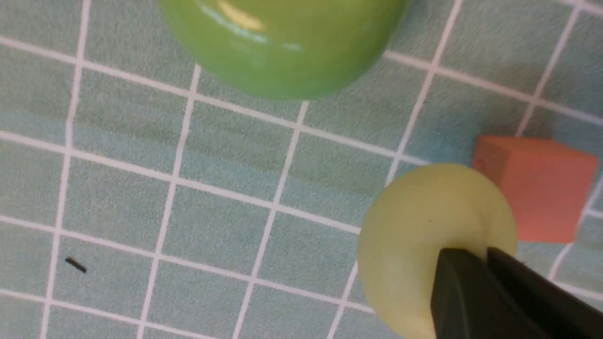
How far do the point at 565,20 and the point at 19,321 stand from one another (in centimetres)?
29.0

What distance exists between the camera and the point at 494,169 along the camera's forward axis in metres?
0.17

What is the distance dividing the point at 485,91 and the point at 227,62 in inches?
4.69

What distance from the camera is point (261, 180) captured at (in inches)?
7.73

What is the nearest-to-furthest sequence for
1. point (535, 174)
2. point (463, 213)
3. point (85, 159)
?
1. point (463, 213)
2. point (535, 174)
3. point (85, 159)

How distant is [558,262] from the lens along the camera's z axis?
21.3cm

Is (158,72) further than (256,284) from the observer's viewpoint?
No

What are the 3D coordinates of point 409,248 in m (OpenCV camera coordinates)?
(0.028, 0.020, 0.115)

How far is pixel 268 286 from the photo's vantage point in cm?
21.3

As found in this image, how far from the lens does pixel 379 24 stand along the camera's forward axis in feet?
0.39

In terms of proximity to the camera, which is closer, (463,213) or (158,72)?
(463,213)

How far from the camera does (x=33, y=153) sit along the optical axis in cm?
19.0

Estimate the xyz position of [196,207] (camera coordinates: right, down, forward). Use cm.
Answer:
(-5.1, 1.6, 19.9)

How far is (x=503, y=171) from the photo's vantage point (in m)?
0.16

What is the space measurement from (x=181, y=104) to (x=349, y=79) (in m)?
0.09

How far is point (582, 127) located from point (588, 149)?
1.1 cm

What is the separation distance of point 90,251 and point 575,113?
0.23m

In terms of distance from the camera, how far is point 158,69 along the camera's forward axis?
0.18 m

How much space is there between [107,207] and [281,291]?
0.09 m

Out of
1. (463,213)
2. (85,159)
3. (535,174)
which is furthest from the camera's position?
(85,159)

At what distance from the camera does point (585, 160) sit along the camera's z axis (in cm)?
16.0

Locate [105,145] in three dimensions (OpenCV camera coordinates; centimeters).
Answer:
(-8.8, -1.3, 18.9)
